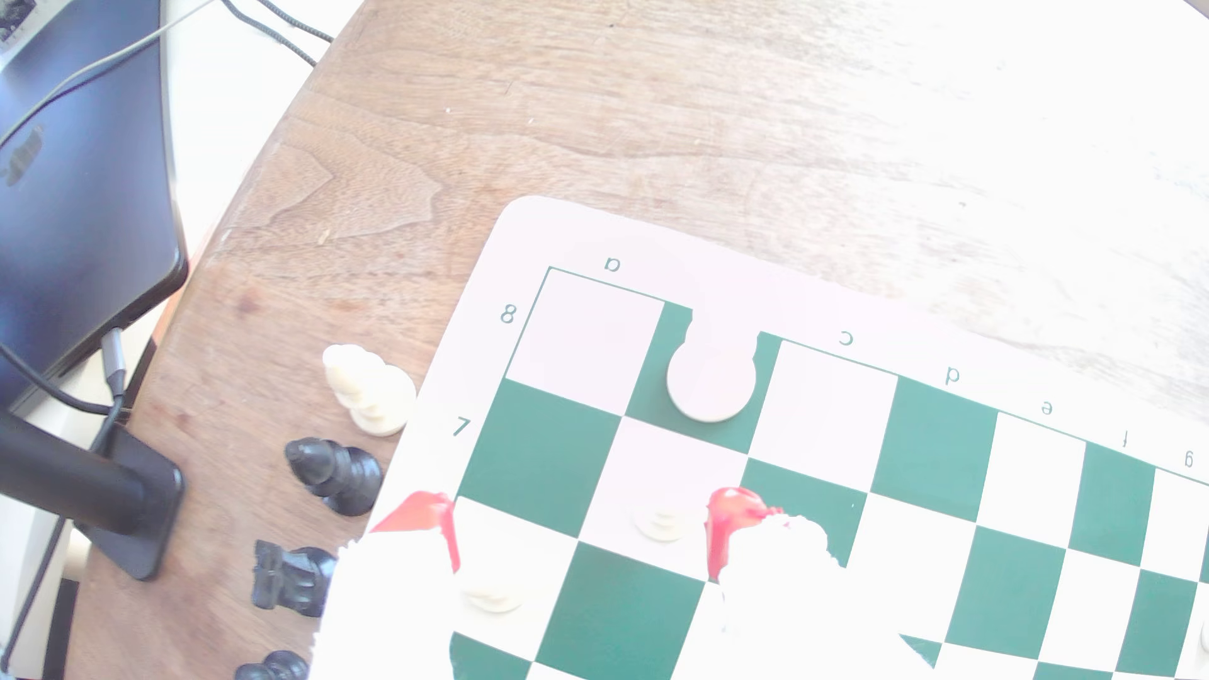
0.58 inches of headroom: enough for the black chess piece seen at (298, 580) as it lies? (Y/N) N.
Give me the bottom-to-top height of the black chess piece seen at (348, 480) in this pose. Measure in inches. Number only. 1.8
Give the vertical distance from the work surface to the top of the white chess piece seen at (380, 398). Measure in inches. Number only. 1.7
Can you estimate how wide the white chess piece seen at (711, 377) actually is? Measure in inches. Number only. 1.0
